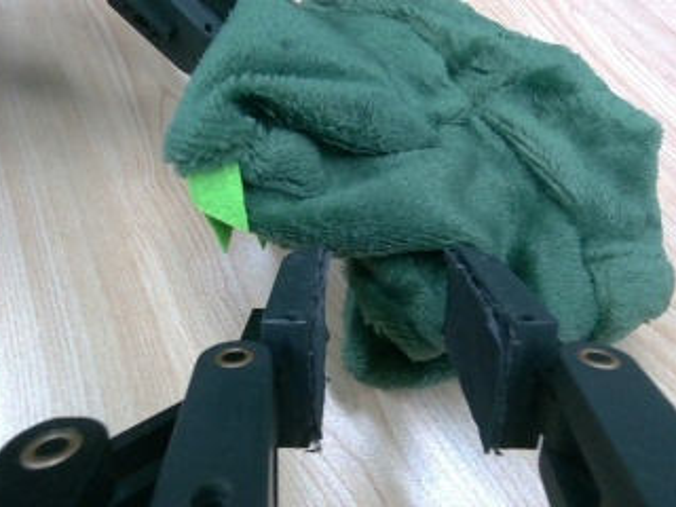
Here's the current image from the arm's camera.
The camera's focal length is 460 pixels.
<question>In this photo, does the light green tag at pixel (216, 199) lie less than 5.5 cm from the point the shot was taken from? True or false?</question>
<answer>false</answer>
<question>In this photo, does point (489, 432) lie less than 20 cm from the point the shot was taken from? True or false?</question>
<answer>true</answer>
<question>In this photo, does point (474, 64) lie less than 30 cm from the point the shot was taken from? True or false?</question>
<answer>true</answer>
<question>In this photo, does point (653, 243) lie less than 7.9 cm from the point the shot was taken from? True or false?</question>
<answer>false</answer>
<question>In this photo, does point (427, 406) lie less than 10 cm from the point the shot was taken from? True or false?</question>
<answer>false</answer>
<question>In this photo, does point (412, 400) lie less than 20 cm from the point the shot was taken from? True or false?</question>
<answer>true</answer>
